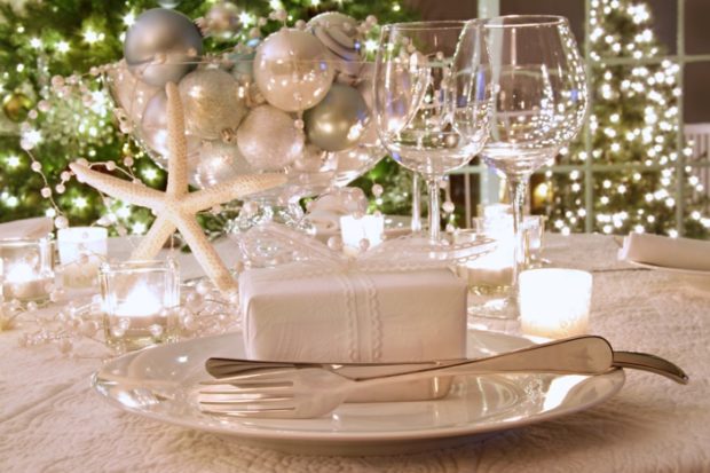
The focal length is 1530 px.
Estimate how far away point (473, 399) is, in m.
0.771
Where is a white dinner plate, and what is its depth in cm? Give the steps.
Location: (354, 422)
Edges: (93, 385), (610, 394)
Size in the image = √((610 − 93)² + (394 − 385)²) = 517 px
Physical size ≈ 25.5 cm
Depth = focal length × physical size / size in the image = 1530 × 25.5 / 517 = 75.5 cm
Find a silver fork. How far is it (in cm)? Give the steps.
Location: (336, 387)
Edges: (198, 397), (676, 367)
Size in the image = √((676 − 198)² + (397 − 367)²) = 479 px
Physical size ≈ 23.4 cm
Depth = focal length × physical size / size in the image = 1530 × 23.4 / 479 = 74.7 cm
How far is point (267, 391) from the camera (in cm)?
74.2
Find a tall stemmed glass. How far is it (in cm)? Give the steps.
Location: (533, 102)
Edges: (514, 283), (539, 17)
Size in the image = √((539 − 514)² + (283 − 17)²) = 267 px
Physical size ≈ 17.6 cm
Depth = focal length × physical size / size in the image = 1530 × 17.6 / 267 = 100.9 cm
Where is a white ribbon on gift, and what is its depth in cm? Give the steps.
Location: (369, 260)
Edges: (241, 249), (488, 251)
Size in the image = √((488 − 241)² + (251 − 249)²) = 247 px
Physical size ≈ 14.2 cm
Depth = focal length × physical size / size in the image = 1530 × 14.2 / 247 = 88.0 cm
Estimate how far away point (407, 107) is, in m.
1.015
